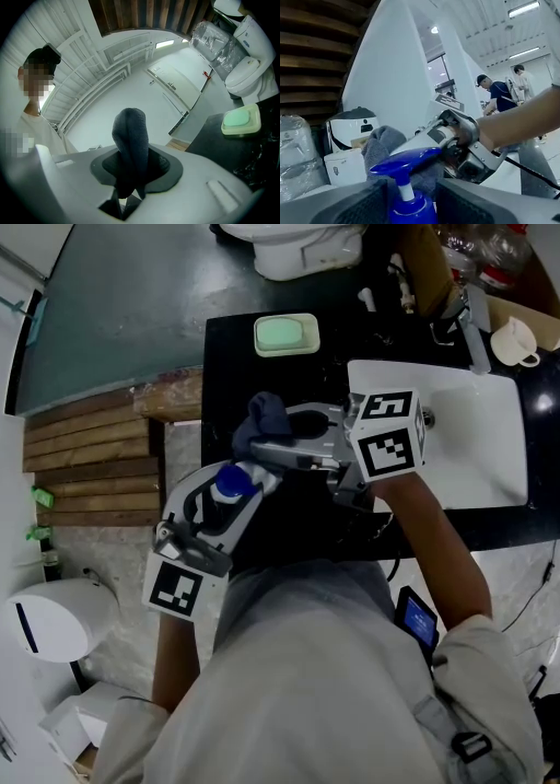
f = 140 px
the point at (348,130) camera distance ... 124.7 centimeters
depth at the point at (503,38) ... 333.6 centimeters
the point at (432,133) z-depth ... 16.8 centimeters
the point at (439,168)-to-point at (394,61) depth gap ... 133.8 centimeters
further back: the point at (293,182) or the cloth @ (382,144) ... the point at (293,182)
